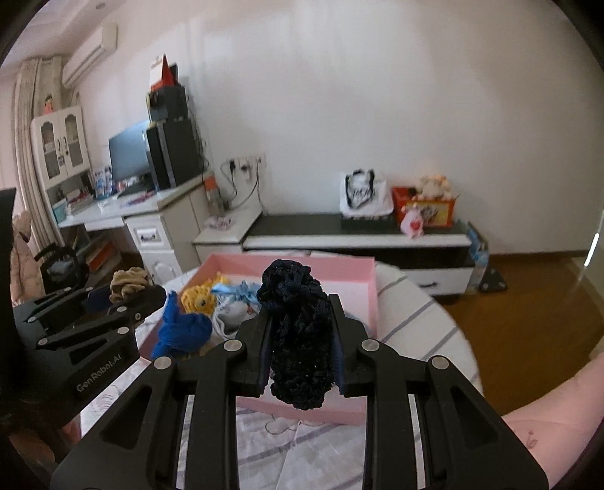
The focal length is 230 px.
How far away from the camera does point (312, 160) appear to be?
1328 mm

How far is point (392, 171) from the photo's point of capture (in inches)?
50.47

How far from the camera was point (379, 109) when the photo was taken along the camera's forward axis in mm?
1105

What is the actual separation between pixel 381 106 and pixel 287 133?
0.572 metres

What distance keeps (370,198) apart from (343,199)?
15.5 cm

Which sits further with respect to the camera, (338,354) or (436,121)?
(436,121)

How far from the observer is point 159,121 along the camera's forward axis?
101.7cm

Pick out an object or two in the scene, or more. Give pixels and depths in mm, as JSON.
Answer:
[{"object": "dark navy crocheted scrunchie", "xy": [296, 336], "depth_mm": 100}]

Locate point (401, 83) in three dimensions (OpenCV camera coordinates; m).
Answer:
(0.572, -0.901, 0.994)

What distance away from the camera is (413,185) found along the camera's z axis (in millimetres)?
1299

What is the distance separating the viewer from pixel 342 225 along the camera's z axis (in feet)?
4.287

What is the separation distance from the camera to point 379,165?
50.33 inches

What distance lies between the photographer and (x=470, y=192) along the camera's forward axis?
122.9 centimetres

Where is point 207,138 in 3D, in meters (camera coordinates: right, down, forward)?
(-0.605, -0.692, 1.340)

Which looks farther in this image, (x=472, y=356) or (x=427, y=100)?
(x=427, y=100)

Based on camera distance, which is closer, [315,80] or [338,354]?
[338,354]

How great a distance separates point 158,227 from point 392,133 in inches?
54.78

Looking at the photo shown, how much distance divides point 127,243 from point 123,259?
274 millimetres
